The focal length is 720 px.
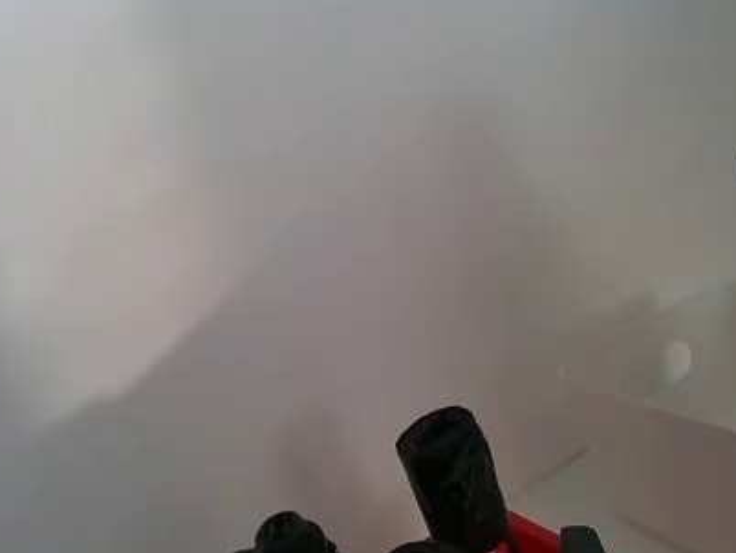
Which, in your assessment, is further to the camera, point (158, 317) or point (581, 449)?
point (581, 449)

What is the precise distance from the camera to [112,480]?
437 mm

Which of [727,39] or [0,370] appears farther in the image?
[727,39]

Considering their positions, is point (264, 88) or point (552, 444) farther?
point (552, 444)

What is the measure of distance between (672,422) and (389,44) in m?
0.31

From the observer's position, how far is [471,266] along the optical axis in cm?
54.7

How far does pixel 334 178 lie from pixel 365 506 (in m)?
0.23

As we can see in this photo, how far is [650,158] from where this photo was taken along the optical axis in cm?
62.2

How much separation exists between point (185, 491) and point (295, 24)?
1.017ft

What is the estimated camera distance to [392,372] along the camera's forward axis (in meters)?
0.52

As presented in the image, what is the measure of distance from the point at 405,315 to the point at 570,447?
19.7 centimetres

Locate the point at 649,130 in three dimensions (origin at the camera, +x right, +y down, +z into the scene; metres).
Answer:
(0.241, -0.124, 0.619)

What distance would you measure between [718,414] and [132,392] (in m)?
0.45

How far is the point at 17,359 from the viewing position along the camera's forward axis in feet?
1.36

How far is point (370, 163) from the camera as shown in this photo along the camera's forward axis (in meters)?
0.51

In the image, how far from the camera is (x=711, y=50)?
2.120 ft

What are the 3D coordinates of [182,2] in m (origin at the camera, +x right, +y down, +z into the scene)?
(-0.112, -0.165, 0.449)

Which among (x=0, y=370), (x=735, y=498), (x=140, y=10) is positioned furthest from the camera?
(x=140, y=10)

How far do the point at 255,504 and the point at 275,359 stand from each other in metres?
0.10

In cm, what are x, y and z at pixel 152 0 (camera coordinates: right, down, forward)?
(-12.8, -16.3, 44.2)

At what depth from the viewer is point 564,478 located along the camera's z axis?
575 mm

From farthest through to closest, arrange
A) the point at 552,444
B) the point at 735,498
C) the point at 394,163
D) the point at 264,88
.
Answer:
1. the point at 552,444
2. the point at 394,163
3. the point at 264,88
4. the point at 735,498

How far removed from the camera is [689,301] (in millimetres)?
563
